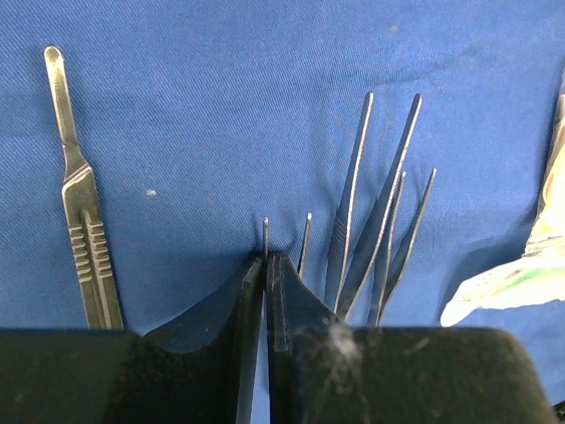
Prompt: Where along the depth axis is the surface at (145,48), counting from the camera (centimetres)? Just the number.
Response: 10.4

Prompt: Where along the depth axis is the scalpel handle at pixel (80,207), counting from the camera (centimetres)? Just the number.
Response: 10.8

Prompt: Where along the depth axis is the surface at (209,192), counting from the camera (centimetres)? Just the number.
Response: 12.7

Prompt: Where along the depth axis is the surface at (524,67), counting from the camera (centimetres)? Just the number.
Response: 16.9

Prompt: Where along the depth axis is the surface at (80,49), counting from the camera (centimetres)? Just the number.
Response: 9.8

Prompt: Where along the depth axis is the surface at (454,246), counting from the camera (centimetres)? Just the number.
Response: 19.4

